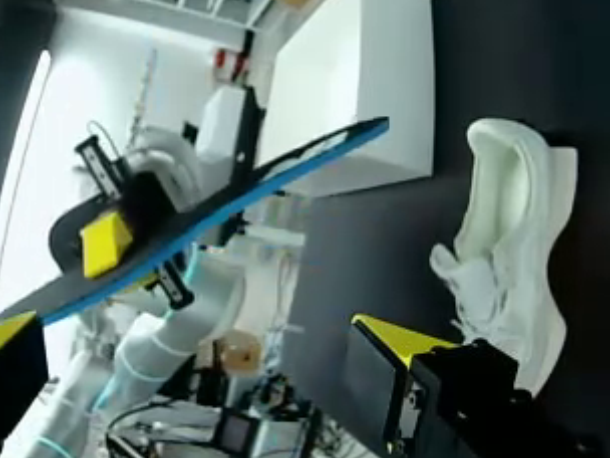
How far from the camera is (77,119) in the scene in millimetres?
4242

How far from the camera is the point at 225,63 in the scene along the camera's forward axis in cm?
471.5

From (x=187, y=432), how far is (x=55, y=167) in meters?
3.508

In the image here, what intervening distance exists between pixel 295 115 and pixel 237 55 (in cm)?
448.6

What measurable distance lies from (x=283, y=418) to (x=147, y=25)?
174.88 inches

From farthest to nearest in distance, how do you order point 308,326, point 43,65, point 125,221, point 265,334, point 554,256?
1. point 43,65
2. point 265,334
3. point 308,326
4. point 554,256
5. point 125,221

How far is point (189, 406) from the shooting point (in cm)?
214.2

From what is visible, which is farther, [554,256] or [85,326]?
[85,326]

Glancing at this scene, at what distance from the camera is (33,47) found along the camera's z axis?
155.43 inches

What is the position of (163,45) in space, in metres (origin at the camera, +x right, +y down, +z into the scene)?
(-1.631, -2.192, 4.523)

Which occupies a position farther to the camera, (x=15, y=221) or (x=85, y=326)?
(x=15, y=221)

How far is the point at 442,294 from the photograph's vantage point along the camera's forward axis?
0.530m

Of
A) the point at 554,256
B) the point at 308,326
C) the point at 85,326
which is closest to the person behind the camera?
the point at 554,256

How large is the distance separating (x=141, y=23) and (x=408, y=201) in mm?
4827

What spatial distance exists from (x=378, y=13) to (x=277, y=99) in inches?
13.38

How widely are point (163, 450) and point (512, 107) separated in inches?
106.23

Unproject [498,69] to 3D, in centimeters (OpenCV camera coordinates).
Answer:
(26.1, -18.9, 48.2)

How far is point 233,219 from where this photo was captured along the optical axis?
5.641 feet

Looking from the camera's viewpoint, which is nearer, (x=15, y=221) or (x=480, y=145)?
(x=480, y=145)

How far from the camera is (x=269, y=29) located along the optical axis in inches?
170.60

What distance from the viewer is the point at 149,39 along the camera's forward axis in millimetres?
4478

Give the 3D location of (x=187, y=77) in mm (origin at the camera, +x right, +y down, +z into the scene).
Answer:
(-1351, -1790, 4651)

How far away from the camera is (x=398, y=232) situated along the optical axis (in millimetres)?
643
